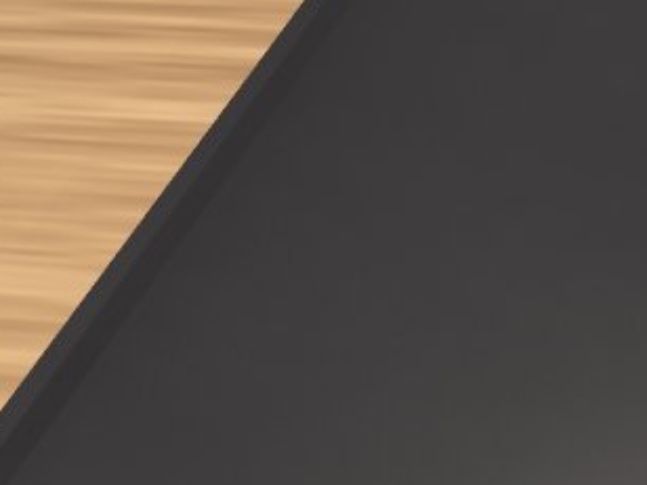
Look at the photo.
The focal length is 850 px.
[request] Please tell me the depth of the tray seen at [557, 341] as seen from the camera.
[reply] 13.8 cm
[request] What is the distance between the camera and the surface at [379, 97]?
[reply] 16.1 cm
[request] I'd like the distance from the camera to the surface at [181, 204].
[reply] 14.9 cm
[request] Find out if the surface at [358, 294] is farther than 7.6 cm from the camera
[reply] yes
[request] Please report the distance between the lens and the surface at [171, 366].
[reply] 14.6 cm
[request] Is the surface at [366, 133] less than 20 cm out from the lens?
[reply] yes
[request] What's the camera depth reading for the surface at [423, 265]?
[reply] 14.6 cm
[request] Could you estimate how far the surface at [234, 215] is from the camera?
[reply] 15.5 cm
